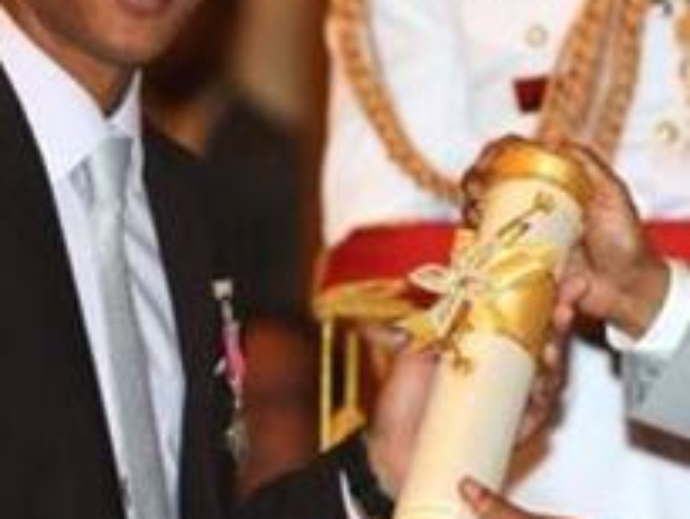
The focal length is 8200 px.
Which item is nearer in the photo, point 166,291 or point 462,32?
point 166,291

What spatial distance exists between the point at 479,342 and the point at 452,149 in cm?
192

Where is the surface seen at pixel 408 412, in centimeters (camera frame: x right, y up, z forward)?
(6, -14, 774)

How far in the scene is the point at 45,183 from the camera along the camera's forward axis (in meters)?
7.31

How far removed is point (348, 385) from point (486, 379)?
144cm

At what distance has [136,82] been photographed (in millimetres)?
7611

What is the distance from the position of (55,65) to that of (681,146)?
5.81 ft

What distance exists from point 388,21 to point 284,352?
3.46 m

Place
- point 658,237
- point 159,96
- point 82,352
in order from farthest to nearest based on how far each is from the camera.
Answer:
point 159,96, point 658,237, point 82,352

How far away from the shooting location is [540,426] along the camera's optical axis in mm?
7868

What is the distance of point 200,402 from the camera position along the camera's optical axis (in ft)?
24.9

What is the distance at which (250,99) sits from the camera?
46.3 feet

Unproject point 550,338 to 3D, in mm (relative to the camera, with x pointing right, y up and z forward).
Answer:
(189, -73, 7556)

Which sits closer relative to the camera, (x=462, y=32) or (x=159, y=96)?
(x=462, y=32)

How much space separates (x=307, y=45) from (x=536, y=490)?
6.16m

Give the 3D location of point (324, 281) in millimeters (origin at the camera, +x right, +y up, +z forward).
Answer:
(-23, -24, 9149)

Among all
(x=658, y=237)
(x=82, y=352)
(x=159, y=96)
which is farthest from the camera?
(x=159, y=96)

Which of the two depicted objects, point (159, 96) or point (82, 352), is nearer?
point (82, 352)

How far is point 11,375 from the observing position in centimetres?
712

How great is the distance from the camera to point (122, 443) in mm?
7313

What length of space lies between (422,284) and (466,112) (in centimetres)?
182

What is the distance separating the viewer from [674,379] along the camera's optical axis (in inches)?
312

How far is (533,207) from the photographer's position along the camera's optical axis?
24.3ft
